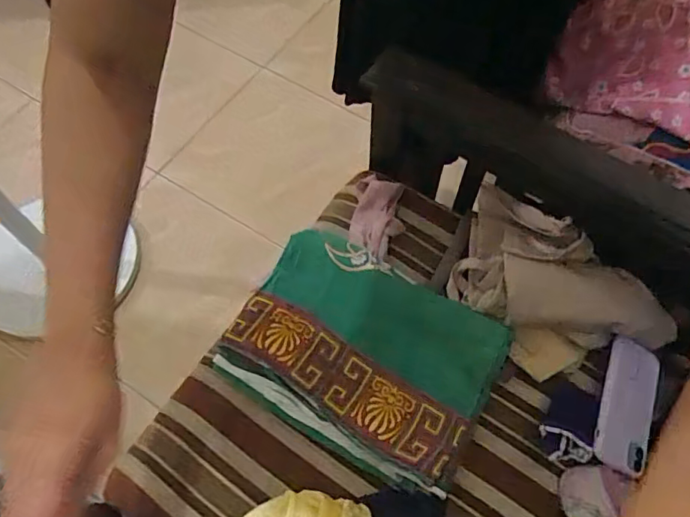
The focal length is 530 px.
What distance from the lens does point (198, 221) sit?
4.039ft

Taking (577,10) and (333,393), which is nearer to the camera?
(333,393)

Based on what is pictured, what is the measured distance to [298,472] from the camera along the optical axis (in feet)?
2.077

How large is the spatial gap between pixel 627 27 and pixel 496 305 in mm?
397

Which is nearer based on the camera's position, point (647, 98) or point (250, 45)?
point (647, 98)

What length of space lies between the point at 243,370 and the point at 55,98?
351 mm

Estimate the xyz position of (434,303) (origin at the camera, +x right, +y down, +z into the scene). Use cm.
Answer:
(11.1, 5.5, 65.7)

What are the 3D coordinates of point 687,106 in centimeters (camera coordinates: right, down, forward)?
(42.1, -18.8, 63.2)

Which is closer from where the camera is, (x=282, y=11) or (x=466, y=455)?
(x=466, y=455)

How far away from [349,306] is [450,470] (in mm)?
220

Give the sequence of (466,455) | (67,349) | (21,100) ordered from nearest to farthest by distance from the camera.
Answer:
(67,349), (466,455), (21,100)

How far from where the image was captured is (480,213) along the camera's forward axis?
0.666 meters

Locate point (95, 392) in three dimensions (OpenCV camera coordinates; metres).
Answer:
(-0.158, 0.086, 0.351)

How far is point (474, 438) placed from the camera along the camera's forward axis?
599 mm

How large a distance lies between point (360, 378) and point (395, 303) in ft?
0.334

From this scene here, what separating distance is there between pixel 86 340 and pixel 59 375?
0.096ft

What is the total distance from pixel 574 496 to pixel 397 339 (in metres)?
0.259

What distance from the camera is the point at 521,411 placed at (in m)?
0.603

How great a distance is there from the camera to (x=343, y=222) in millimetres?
741

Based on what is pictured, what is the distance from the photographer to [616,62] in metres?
0.666

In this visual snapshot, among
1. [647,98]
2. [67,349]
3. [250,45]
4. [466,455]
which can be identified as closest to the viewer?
[67,349]

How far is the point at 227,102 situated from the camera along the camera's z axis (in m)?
1.308

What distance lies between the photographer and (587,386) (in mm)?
618
